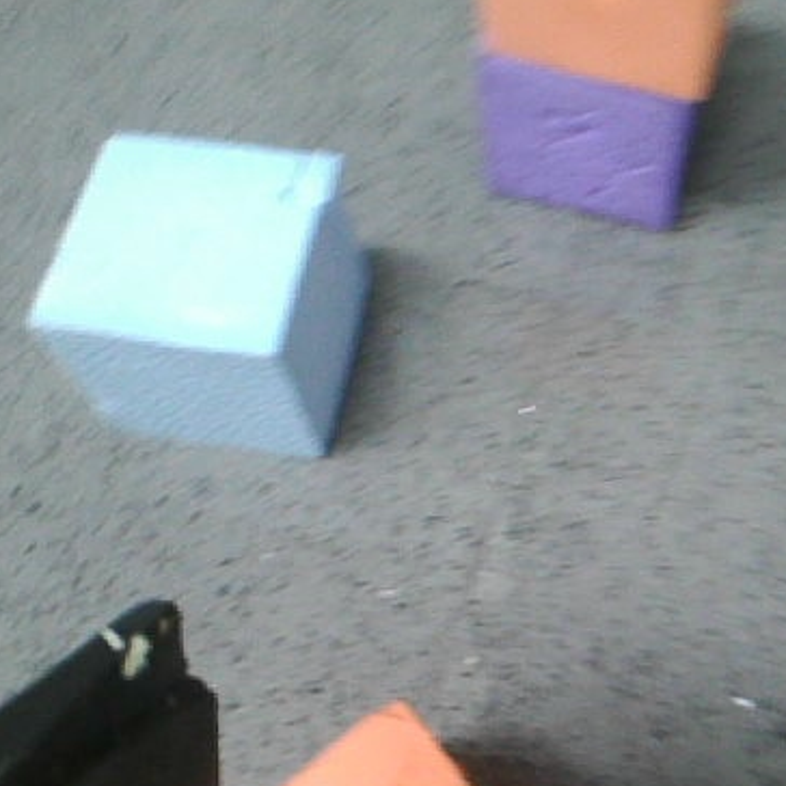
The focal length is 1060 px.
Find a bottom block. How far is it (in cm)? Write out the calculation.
Pixel: (581, 143)
Edge pixels: (482, 120), (684, 166)
Size in the image = sqrt((684 - 482)**2 + (166 - 120)**2) = 207 px
Actual size ~ 6.1 cm
Depth = focal length * actual size / size in the image = 1060 * 6.1 / 207 = 31.2 cm
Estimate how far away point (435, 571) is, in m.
0.280
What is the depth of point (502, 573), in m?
0.280
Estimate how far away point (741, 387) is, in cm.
30.8
